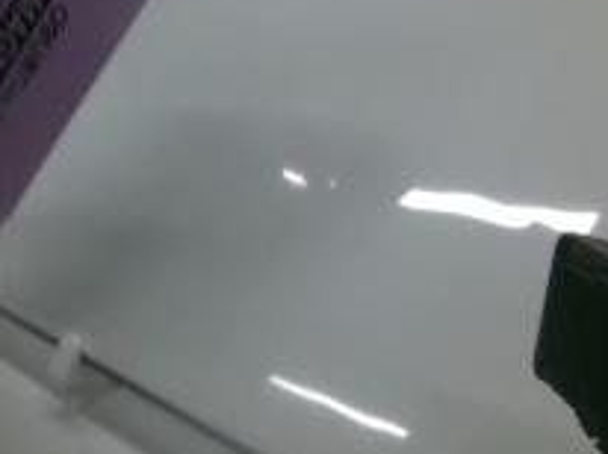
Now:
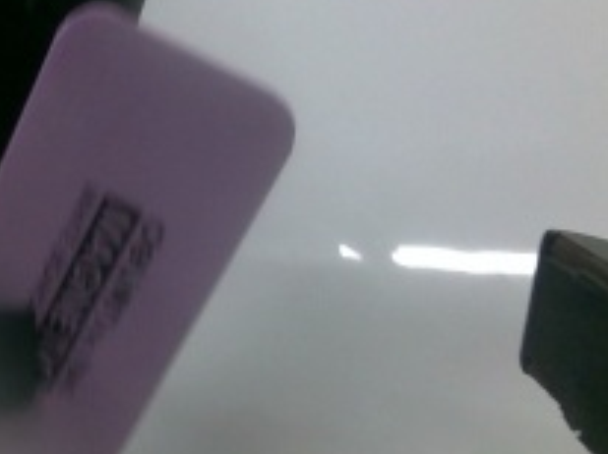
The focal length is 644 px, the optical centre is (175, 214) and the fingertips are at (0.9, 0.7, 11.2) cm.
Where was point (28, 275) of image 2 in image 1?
out of view
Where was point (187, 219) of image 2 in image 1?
[85, 8]
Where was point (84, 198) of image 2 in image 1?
out of view
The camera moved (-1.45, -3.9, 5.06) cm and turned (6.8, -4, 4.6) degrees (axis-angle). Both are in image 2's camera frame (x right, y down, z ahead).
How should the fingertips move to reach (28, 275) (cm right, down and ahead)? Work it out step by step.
Same point in image 1: out of view, so can't triangulate
Estimated depth ≈ 13.0 cm
Right of the camera = (x - centre x) × depth / focal length = (28 - 175) × 13.0 / 644 = -3.0 cm
Down from the camera = (y - centre y) × depth / focal length = (275 - 214) × 13.0 / 644 = 1.2 cm
From the fingertips = (right, down, depth) - fingertips = (-3.0, 1.2, 13.0) - (0.9, 0.7, 11.2) = (-3.9, 0.5, 1.8) cm
If I closed now, would that point be between the fingertips? no
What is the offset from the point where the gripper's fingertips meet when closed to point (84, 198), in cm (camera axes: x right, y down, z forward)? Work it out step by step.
Same point in image 1: out of view, so can't triangulate
Estimated depth ≈ 12.6 cm
Right of the camera = (x - centre x) × depth / focal length = (84 - 175) × 12.6 / 644 = -1.8 cm
Down from the camera = (y - centre y) × depth / focal length = (198 - 214) × 12.6 / 644 = -0.3 cm
From the fingertips = (right, down, depth) - fingertips = (-1.8, -0.3, 12.6) - (0.9, 0.7, 11.2) = (-2.7, -1.0, 1.4) cm
If I closed now, would that point be between the fingertips? no
